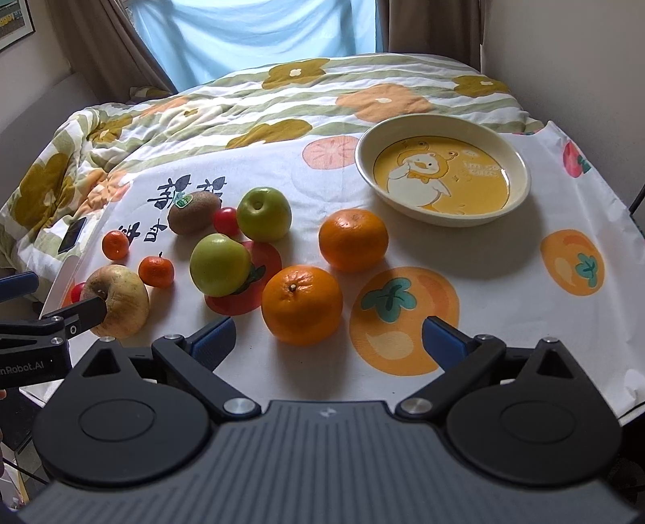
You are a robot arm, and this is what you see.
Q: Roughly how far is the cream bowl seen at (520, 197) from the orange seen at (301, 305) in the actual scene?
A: around 22.5 cm
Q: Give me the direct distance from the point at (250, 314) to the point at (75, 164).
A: around 103.8 cm
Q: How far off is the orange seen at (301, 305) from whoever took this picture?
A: around 19.8 cm
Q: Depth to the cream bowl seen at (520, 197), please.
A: around 23.7 cm
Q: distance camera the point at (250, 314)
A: around 25.0 cm
